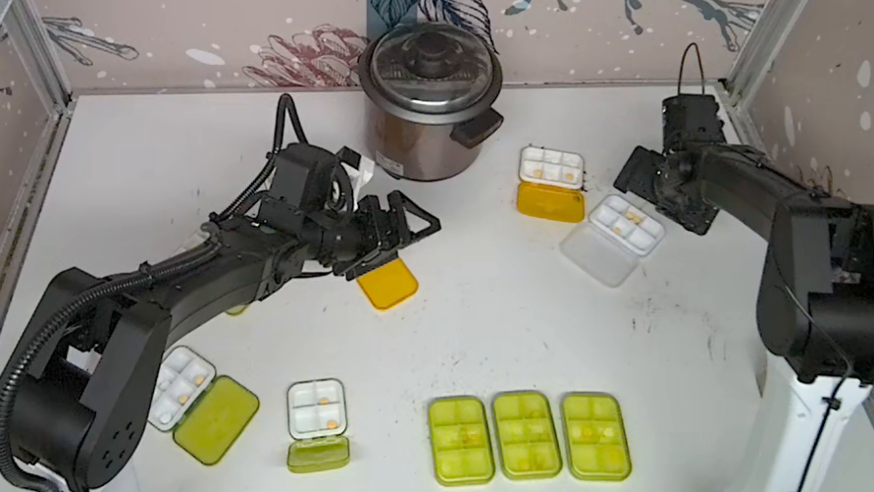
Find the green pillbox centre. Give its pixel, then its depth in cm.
(459, 425), 85.4 cm
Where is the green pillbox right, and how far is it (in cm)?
(594, 431), 85.6 cm
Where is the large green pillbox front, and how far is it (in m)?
(526, 436), 0.852 m
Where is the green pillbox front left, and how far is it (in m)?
(207, 413), 0.878 m
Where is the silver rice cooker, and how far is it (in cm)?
(432, 90), 99.0 cm
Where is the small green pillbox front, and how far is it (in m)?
(317, 409), 0.876 m
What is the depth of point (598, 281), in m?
0.998
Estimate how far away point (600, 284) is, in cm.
99.5
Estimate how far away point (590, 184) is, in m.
1.107
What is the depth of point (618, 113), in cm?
121.0
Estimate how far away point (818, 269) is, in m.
0.561
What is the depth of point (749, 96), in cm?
125.6
